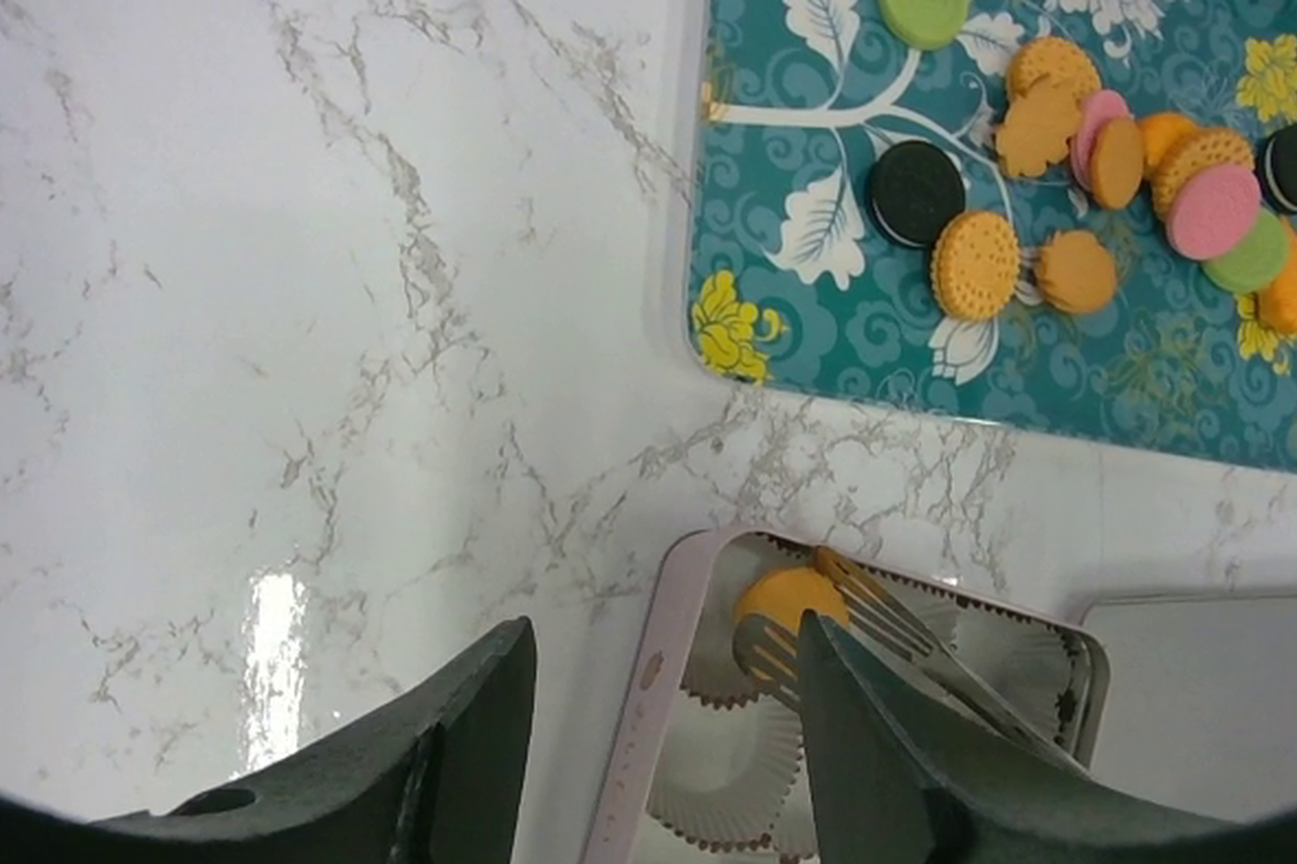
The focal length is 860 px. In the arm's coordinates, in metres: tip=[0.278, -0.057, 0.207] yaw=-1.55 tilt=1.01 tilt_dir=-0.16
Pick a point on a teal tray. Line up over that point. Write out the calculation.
Teal tray: pixel (803, 302)
Spot straight below the gripper: (528, 628)
Offset right in the picture ≈ 0.116 m
Offset up in the picture ≈ 0.140 m
Picture right, in the arm's axes = (cos(yaw), sin(yaw)) = (cos(-1.55), sin(-1.55)) = (0.021, -1.000)
Picture up, in the arm's axes = (-sin(yaw), cos(yaw)) = (1.000, 0.021)
Move = offset right × picture right + offset up × picture up = 0.116 × (0.021, -1.000) + 0.140 × (1.000, 0.021) = (0.142, -0.113) m
New position = tip + move = (0.278, -0.057) + (0.142, -0.113) = (0.420, -0.170) m
Length of the move = √(0.142² + (-0.113)²) = 0.181 m
Lined up already (within 0.02 m)? 0.181 ≥ 0.02, so no
